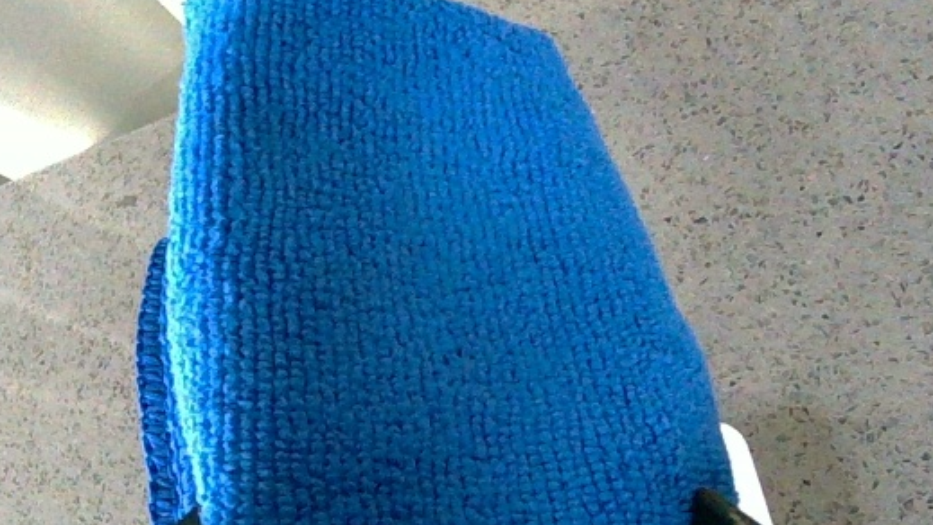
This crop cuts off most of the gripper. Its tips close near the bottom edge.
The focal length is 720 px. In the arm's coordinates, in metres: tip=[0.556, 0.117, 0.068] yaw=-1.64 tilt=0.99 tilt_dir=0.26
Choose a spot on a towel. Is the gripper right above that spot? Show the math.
Towel: pixel (408, 391)
Going straight down, the gripper lands at: (451, 515)
Gap right in the image ≈ 0.001 m
Gap up in the image ≈ 0.012 m
Image right, in the arm's axes = (cos(yaw), sin(yaw)) = (cos(-1.64), sin(-1.64)) = (-0.069, -0.998)
Image up, in the arm's axes = (-sin(yaw), cos(yaw)) = (0.998, -0.069)
Move = gap right × image right + gap up × image up = 0.001 × (-0.069, -0.998) + 0.012 × (0.998, -0.069) = (0.012, -0.002) m
Goal = tip + move = (0.556, 0.117) + (0.012, -0.002) = (0.568, 0.115) m
Length of the move = √(0.012² + (-0.002)²) = 0.012 m
Lined up (within 0.02 m)? 0.012 < 0.02, so yes
